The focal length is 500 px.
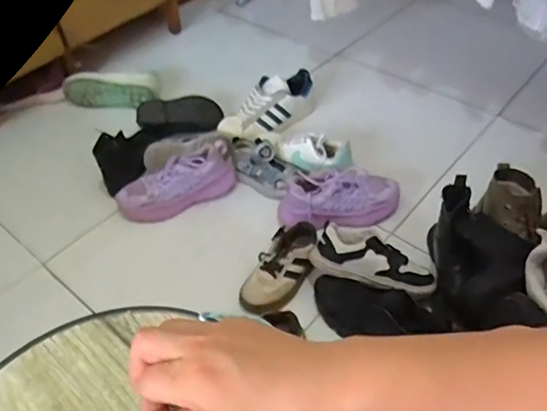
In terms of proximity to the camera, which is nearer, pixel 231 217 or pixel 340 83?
pixel 231 217

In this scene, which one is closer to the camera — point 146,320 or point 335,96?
point 146,320

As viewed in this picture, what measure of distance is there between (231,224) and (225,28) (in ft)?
2.646

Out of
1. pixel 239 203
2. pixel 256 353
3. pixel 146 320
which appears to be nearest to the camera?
pixel 256 353

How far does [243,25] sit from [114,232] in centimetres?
90.6

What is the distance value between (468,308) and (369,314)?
6.20 inches

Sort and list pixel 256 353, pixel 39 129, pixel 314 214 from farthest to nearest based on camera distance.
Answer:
pixel 39 129 → pixel 314 214 → pixel 256 353

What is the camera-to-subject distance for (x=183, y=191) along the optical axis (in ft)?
3.510

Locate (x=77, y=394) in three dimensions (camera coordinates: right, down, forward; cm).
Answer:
(-15.3, 14.7, 39.2)

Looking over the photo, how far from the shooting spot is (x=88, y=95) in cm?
134.7

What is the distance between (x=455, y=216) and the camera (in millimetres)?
876

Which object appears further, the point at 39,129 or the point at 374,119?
the point at 374,119

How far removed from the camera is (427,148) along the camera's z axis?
1.401 m

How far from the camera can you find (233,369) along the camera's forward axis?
0.281m

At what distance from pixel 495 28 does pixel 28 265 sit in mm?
1195

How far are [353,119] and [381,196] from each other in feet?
1.676

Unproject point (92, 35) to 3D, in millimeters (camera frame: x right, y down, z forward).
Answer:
(-539, -507, 1501)

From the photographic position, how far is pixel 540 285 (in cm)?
68.8

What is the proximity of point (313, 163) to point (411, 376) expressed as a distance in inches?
32.88

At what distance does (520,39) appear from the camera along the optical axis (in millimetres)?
1186

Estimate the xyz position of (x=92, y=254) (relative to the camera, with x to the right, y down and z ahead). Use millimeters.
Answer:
(-373, 102, 1038)

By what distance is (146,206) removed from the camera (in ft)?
3.461

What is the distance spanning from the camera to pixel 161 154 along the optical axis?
3.747ft
